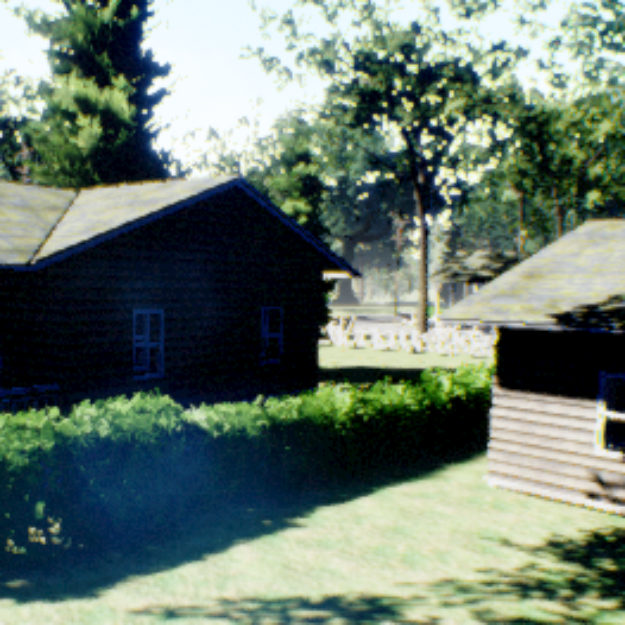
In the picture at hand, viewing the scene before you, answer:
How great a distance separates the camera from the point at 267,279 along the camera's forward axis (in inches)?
824

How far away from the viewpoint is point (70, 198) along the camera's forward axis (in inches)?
789

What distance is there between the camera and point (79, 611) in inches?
358

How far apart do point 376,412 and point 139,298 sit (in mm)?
5919

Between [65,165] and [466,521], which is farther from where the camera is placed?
[65,165]

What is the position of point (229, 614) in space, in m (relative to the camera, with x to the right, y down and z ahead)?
(-1.07, 3.88, 9.48)

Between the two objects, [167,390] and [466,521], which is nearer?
[466,521]

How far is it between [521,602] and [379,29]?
121ft

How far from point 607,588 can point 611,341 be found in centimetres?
534

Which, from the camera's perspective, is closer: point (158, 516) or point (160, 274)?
point (158, 516)

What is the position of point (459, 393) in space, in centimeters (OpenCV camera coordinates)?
(371, 220, 2120)

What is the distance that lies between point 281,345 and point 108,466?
10.7 meters

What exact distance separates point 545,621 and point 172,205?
1074 centimetres

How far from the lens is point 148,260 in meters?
16.8

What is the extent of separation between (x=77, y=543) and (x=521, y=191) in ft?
250

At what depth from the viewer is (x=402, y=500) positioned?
1550cm

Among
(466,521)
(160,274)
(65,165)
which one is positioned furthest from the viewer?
(65,165)

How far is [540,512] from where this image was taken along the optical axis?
15353 millimetres

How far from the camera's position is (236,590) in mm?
10260

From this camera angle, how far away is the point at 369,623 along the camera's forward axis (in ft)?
31.6

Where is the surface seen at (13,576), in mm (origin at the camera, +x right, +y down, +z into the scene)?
(-4231, 3755, 9976)

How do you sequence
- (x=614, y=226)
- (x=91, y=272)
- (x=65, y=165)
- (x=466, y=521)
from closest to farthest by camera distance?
(x=466, y=521) < (x=91, y=272) < (x=614, y=226) < (x=65, y=165)

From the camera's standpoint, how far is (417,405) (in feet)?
61.1
